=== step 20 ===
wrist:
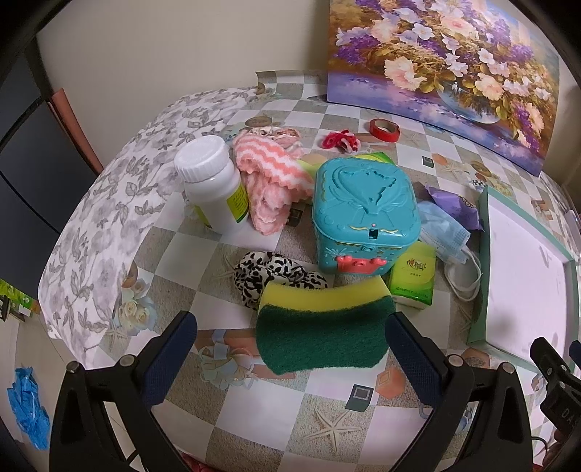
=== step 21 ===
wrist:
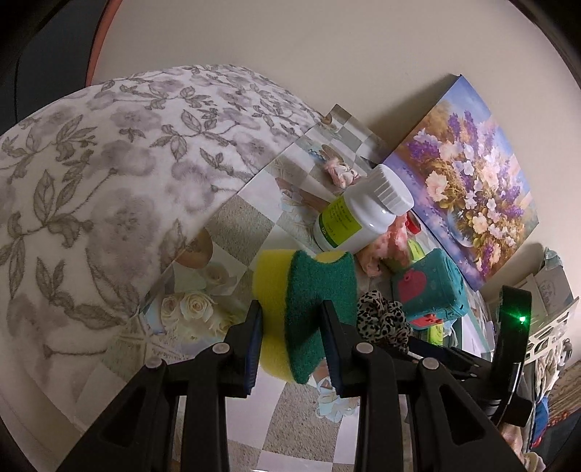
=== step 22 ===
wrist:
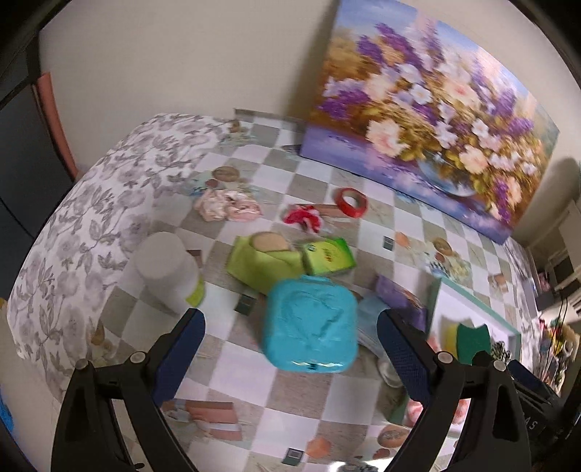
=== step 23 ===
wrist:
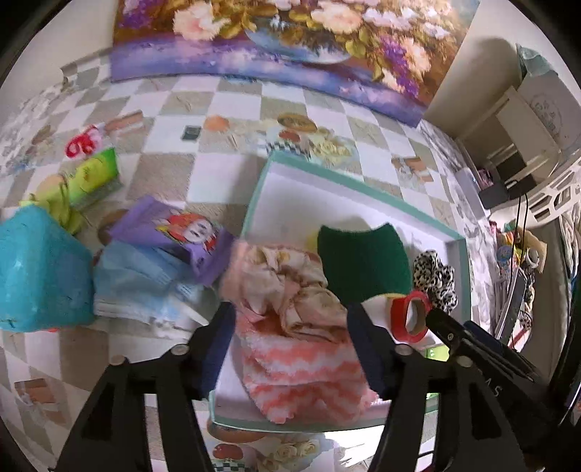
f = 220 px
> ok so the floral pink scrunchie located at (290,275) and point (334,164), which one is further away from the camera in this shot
Point (334,164).
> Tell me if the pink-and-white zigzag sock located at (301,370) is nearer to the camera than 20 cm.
Yes.
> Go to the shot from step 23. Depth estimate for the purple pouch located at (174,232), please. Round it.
14 cm.
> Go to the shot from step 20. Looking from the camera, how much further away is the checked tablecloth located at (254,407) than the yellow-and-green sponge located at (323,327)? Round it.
3 cm.
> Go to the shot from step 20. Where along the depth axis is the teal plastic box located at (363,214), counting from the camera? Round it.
14 cm.
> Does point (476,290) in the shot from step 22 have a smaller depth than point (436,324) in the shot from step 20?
No.
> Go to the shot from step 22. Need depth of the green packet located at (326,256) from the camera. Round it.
29 cm.
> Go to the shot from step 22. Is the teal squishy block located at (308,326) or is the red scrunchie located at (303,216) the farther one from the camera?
The red scrunchie.
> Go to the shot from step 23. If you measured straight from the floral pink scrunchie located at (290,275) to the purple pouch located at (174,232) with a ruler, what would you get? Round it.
9 cm.
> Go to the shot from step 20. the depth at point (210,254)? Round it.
24 cm.
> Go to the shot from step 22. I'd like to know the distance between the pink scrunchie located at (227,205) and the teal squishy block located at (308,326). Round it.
21 cm.
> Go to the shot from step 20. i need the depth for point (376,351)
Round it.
14 cm.
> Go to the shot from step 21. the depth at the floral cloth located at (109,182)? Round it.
14 cm.
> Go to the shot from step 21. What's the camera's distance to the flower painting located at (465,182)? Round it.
44 cm.
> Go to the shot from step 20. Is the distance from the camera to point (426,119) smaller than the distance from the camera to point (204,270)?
No.
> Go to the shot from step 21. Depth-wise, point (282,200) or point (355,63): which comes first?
Point (282,200).
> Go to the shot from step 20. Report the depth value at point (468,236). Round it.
19 cm.
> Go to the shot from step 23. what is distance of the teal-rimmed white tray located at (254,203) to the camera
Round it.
18 cm.
